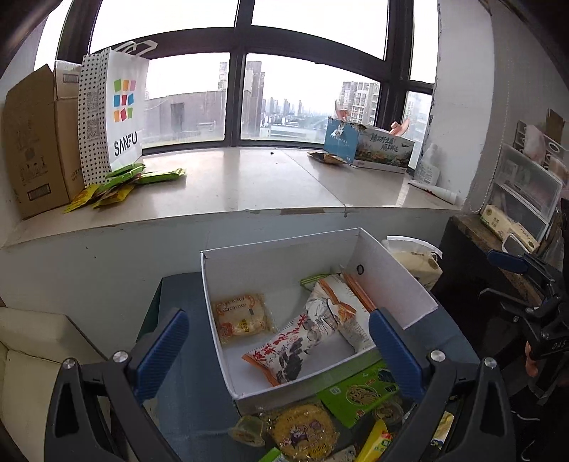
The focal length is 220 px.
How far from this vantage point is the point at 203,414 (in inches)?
8.30

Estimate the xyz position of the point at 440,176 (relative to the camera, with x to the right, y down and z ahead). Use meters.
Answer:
(0.622, -0.271, 0.654)

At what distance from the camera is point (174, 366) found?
261 mm

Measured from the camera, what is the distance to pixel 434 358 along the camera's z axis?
2.38 inches

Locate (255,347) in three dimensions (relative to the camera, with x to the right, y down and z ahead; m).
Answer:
(-0.037, 0.152, 0.301)

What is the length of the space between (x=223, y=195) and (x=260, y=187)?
3.46 inches

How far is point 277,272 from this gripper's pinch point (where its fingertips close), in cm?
23.7

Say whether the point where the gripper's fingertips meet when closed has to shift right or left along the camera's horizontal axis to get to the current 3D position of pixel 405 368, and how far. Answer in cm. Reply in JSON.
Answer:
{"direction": "right", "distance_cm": 5.0}

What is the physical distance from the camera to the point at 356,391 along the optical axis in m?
0.23

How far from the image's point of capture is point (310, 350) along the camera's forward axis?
263mm

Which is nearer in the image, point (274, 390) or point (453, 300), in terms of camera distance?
point (274, 390)

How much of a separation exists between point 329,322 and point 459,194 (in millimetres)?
722

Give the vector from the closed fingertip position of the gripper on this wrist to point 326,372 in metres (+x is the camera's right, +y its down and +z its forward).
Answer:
(0.045, 0.089, 0.054)

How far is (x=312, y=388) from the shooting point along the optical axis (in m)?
0.21

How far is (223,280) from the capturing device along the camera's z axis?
1.093 feet

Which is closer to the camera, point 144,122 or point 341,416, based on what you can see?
point 341,416

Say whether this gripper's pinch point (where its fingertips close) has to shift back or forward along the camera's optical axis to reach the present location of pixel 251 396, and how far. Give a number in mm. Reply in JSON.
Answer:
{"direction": "forward", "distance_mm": 22}

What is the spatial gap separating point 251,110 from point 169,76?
0.37 metres

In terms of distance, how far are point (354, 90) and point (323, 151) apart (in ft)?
1.18

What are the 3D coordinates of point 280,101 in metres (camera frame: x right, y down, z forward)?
(0.000, -0.595, 0.755)

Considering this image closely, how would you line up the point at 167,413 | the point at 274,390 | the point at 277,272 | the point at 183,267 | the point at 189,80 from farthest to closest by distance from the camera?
the point at 189,80 > the point at 183,267 > the point at 277,272 > the point at 167,413 > the point at 274,390

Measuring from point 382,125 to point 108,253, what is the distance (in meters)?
1.17

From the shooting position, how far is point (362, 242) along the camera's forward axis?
1.269 ft

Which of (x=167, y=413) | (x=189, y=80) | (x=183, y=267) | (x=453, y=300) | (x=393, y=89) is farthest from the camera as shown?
(x=453, y=300)

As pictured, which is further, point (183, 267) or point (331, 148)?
point (331, 148)

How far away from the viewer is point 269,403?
0.638ft

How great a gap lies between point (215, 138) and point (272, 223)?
601mm
